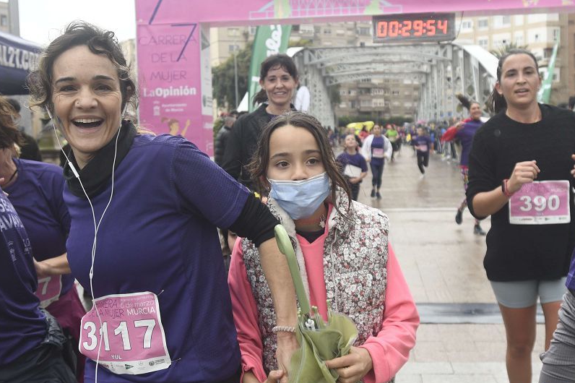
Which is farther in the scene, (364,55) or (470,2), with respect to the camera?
(364,55)

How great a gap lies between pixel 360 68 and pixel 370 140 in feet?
121

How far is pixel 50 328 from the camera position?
2418 millimetres

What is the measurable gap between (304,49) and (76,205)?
127 feet

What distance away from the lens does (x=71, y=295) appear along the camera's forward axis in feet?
9.86

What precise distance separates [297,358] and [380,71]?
2116 inches

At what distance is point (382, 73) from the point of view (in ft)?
182

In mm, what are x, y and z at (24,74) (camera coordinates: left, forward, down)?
(2204, 5563, -980)

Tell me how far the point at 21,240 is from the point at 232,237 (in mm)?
1054

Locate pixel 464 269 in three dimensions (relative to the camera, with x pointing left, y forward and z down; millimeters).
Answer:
(-2017, 7429, 883)

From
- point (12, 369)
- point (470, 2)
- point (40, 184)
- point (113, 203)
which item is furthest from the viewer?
point (470, 2)

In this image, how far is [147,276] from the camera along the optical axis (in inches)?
69.1

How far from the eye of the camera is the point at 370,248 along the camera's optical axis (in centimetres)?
199

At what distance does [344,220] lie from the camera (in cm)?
199

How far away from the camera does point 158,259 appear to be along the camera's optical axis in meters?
1.75

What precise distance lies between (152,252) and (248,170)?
678mm

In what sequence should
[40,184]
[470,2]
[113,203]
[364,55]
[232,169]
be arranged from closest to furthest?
[113,203], [40,184], [232,169], [470,2], [364,55]

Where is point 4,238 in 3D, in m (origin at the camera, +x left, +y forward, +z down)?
(0.92, 2.16, 0.15)

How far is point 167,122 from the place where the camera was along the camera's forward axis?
8847 mm

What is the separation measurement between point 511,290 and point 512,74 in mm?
1078

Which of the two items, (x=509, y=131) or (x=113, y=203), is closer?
(x=113, y=203)

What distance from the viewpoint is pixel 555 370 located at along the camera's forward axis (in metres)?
1.55
